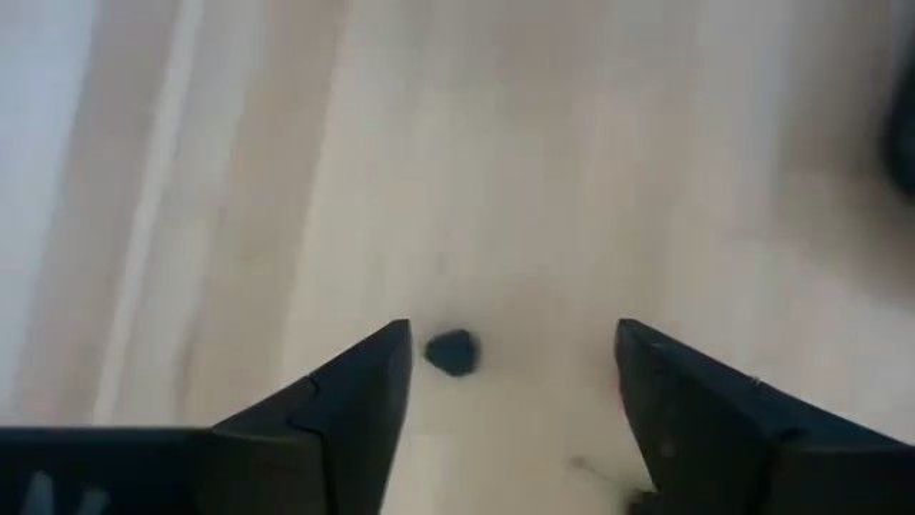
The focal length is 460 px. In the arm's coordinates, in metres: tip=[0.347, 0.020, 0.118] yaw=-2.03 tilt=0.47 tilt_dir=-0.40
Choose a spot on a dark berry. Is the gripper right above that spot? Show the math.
Dark berry: pixel (453, 352)
Spot straight below the gripper: (490, 330)
Offset right in the picture ≈ -0.018 m
Offset up in the picture ≈ -0.011 m
Picture right, in the arm's axes = (cos(yaw), sin(yaw)) = (cos(-2.03), sin(-2.03)) = (-0.443, -0.896)
Picture up, in the arm's axes = (-sin(yaw), cos(yaw)) = (0.896, -0.443)
Move = offset right × picture right + offset up × picture up = -0.018 × (-0.443, -0.896) + (-0.011) × (0.896, -0.443) = (-0.002, 0.021) m
Goal = tip + move = (0.347, 0.020) + (-0.002, 0.021) = (0.345, 0.041) m
Distance to move = √((-0.002)² + 0.021²) = 0.021 m
Lined up (within 0.02 m)? 0.021 ≥ 0.02, so no
